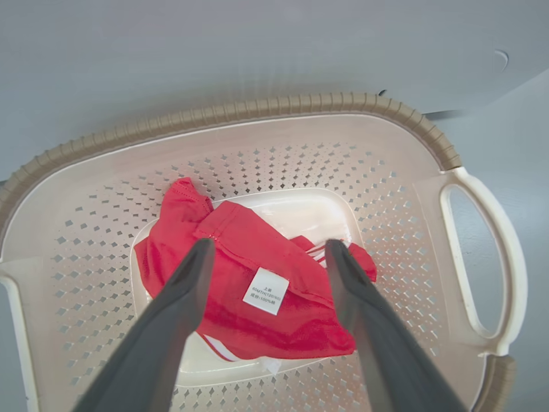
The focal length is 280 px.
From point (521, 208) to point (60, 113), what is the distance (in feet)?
1.742

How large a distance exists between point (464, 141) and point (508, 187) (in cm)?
9.8

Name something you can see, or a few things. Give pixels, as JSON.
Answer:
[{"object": "basket", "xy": [230, 115]}]

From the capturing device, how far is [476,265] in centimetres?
36.3

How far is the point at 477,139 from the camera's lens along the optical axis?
1.261 feet

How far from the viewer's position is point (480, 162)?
381mm

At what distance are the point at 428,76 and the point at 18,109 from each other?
0.931 feet

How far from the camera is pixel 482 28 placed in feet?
0.593

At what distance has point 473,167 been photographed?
0.377m

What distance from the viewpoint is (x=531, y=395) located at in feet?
1.182

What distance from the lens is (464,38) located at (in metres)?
0.190

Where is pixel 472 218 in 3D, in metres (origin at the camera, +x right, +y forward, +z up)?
(0.258, 0.365, -0.016)

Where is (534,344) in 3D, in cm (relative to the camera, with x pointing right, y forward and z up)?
(35.8, 36.5, -19.0)

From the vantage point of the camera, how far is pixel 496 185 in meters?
0.386
